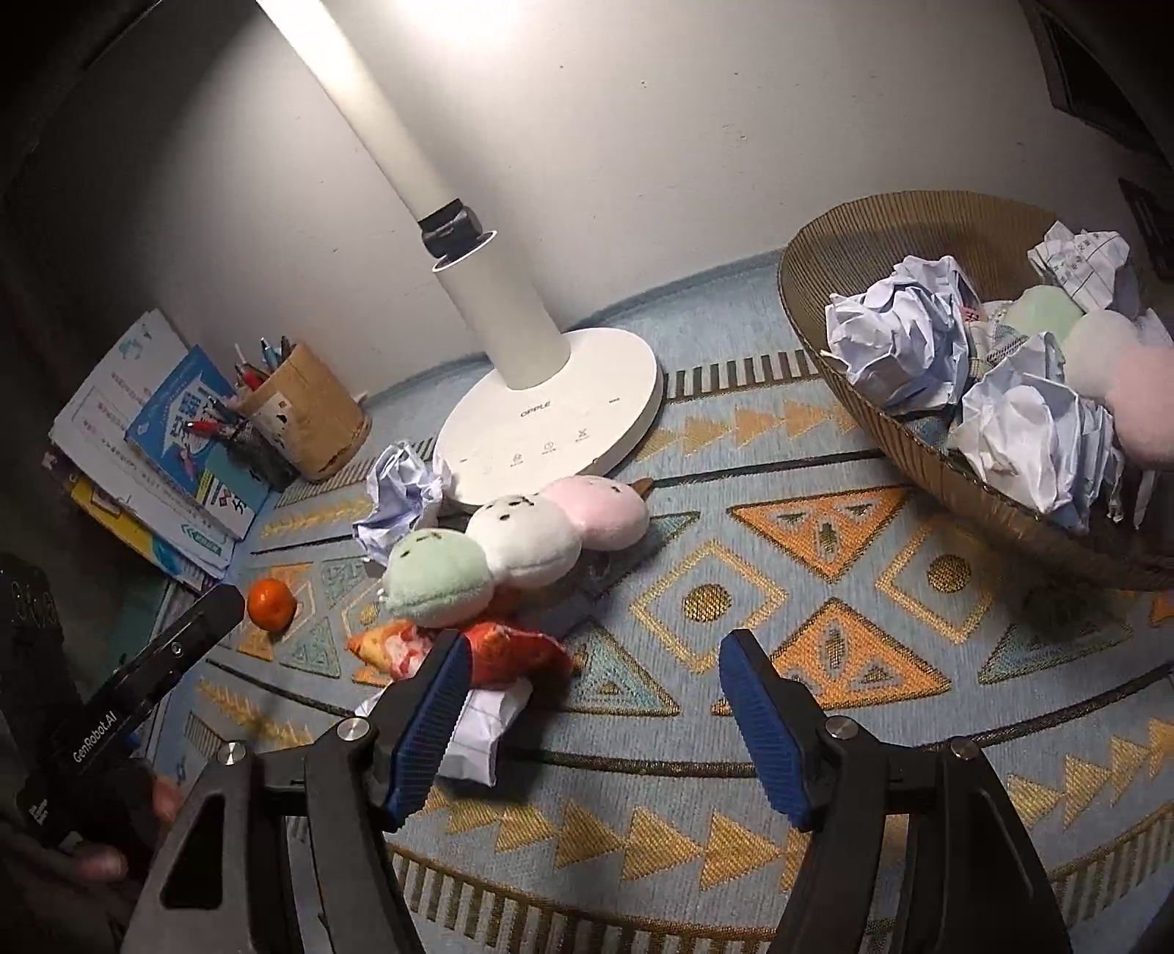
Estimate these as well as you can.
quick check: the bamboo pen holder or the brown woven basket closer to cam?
the brown woven basket

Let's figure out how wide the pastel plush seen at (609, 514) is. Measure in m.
about 0.037 m

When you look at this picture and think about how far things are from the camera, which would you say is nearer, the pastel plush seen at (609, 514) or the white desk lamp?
the pastel plush

